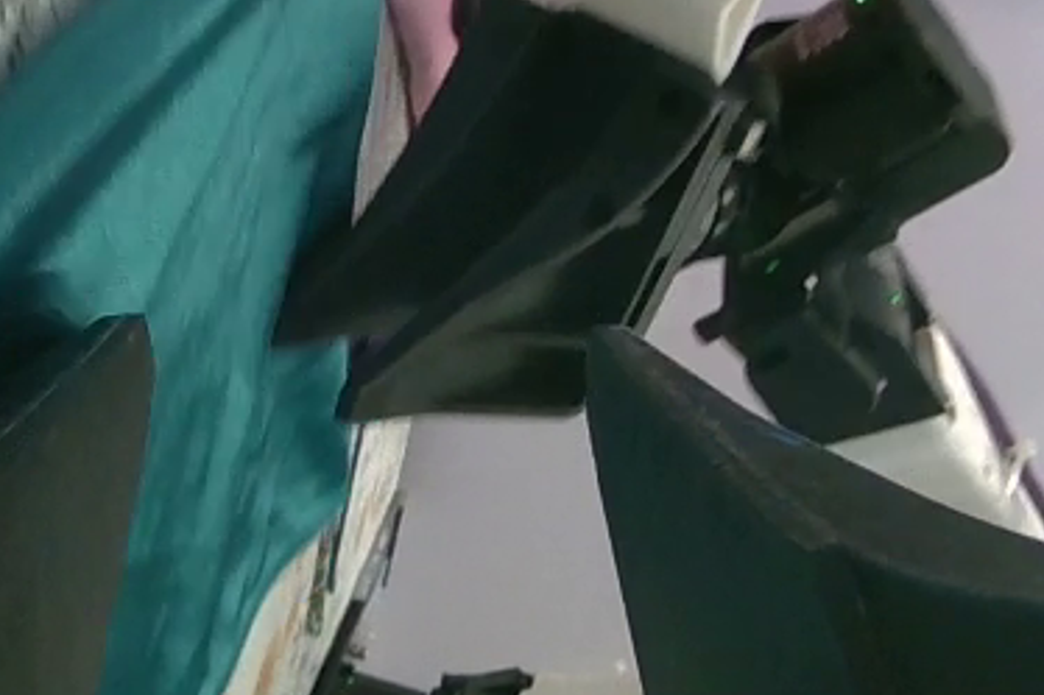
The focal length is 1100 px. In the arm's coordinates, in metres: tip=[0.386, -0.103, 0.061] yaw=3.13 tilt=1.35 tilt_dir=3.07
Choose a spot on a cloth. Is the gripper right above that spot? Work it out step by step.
Cloth: pixel (152, 171)
Spot straight below the gripper: (102, 291)
Gap right in the picture ≈ 0.018 m
Gap up in the picture ≈ 0.005 m
Picture right, in the arm's axes = (cos(yaw), sin(yaw)) = (cos(3.13), sin(3.13)) = (-1.000, 0.012)
Picture up, in the arm's axes = (-sin(yaw), cos(yaw)) = (-0.012, -1.000)
Move = gap right × picture right + gap up × picture up = 0.018 × (-1.000, 0.012) + 0.005 × (-0.012, -1.000) = (-0.018, -0.005) m
Goal = tip + move = (0.386, -0.103) + (-0.018, -0.005) = (0.368, -0.108) m
Distance to move = √((-0.018)² + (-0.005)²) = 0.019 m
Lined up (within 0.02 m)? 0.019 < 0.02, so yes
